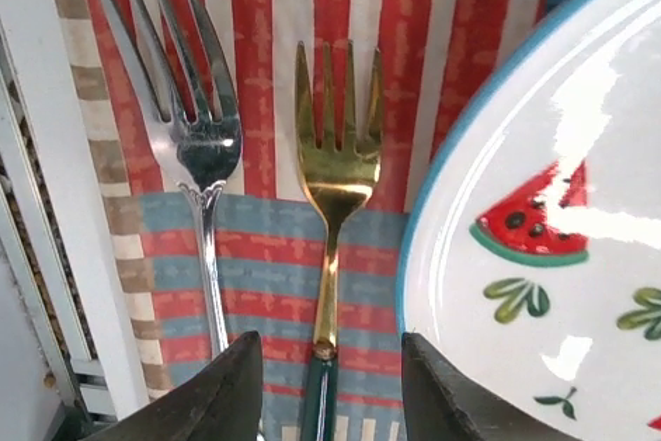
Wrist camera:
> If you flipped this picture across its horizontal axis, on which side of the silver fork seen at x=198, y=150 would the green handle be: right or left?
right
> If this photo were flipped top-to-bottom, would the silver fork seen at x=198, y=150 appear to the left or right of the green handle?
left
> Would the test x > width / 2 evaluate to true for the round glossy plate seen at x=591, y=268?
yes
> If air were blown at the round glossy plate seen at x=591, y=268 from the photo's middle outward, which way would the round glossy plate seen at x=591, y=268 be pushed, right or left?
right
